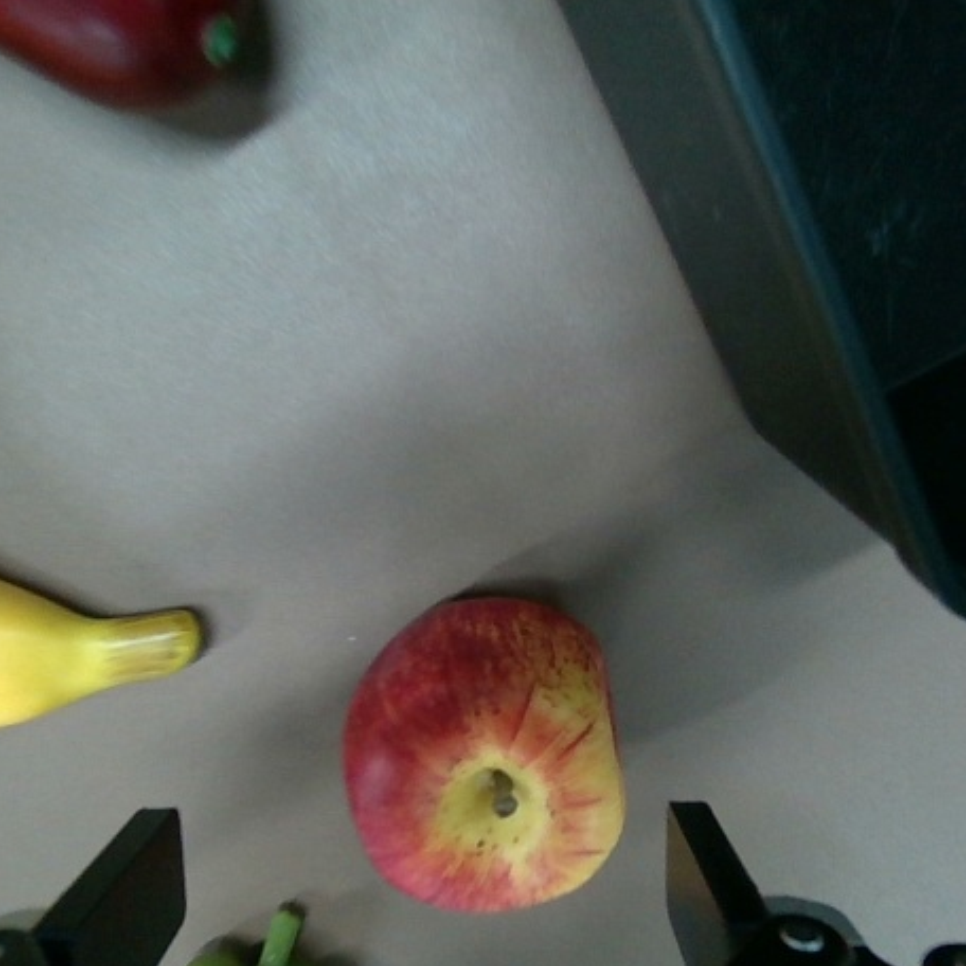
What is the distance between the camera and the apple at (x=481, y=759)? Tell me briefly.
I'd say 0.180 meters.

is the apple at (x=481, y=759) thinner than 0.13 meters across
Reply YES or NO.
YES

